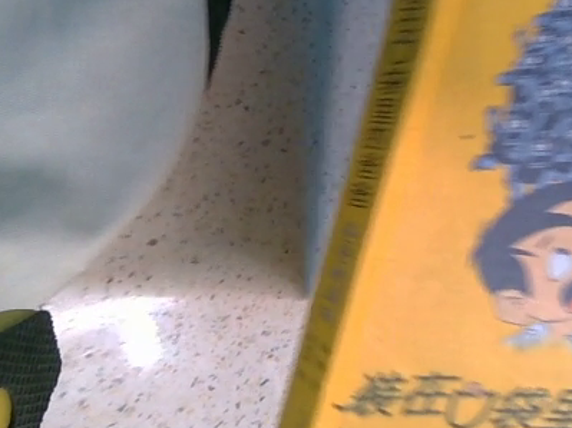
Estimate the straight-line distance from the gripper tips to the bag at (2, 52).
13.6 centimeters

How much space is there between your fingertips and the book at (545, 225)?
8.2 centimeters

